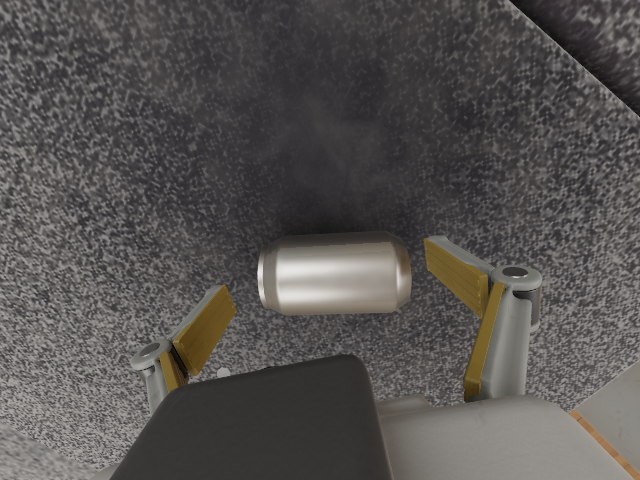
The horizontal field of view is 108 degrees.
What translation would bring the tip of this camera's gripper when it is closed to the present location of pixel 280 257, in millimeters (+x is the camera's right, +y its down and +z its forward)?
(-32, -14, -1)

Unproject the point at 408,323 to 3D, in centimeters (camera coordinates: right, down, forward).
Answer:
(9.4, 8.9, 24.8)

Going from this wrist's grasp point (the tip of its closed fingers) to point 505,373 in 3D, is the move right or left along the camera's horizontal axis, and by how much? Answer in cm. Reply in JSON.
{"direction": "right", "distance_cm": 5.1}

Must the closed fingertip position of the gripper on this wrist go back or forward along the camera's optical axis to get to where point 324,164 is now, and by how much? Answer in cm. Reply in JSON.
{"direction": "forward", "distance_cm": 2.7}

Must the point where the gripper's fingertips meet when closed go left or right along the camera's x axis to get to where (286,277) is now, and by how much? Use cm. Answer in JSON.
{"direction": "left", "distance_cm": 2.7}

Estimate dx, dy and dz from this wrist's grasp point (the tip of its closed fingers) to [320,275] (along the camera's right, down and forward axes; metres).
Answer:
(-0.003, -0.002, -0.007)

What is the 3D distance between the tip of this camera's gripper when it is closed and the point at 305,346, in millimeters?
129

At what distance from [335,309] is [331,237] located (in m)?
0.054

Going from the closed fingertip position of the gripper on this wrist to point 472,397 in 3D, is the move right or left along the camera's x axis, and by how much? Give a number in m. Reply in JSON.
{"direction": "right", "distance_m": 0.039}

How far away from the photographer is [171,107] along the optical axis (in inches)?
7.29

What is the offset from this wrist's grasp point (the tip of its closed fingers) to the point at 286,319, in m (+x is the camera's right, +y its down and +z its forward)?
(-0.039, 0.058, 0.077)

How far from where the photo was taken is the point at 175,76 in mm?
178

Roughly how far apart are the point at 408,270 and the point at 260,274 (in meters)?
0.107

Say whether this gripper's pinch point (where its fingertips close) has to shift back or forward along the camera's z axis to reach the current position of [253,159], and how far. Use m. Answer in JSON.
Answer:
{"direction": "forward", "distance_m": 0.026}

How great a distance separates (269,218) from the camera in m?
0.213

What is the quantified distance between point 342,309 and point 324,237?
56 millimetres

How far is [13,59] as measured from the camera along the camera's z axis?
17.6 centimetres

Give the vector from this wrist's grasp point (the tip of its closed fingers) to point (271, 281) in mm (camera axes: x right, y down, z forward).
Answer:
(-39, 3, -3)

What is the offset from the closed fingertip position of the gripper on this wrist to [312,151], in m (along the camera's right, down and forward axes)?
(-0.010, -0.100, 0.024)

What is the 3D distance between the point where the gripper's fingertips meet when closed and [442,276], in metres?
0.077
